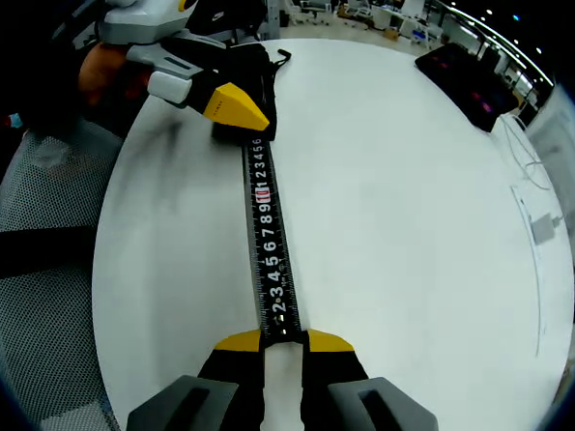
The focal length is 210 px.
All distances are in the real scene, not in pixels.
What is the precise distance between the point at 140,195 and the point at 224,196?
0.097 m

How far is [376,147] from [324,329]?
0.561ft

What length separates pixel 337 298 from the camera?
0.129m

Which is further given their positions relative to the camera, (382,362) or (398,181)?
(398,181)

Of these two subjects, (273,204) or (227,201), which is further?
(227,201)

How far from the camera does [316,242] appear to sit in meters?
0.146

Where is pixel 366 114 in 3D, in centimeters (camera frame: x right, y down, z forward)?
(9.2, -11.9, 20.6)

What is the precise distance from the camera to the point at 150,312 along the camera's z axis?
123 millimetres

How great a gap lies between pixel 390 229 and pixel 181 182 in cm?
18.9

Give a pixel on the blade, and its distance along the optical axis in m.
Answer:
(268, 244), 0.125 m

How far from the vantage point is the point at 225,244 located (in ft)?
0.482

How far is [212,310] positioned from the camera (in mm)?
127

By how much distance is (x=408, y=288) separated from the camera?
0.425ft

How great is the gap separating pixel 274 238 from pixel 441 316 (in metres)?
0.151

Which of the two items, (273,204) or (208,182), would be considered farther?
(208,182)

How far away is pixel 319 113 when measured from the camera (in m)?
0.205

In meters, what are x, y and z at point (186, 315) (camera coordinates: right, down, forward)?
(-0.075, 0.072, 0.124)

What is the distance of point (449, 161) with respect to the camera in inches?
7.22
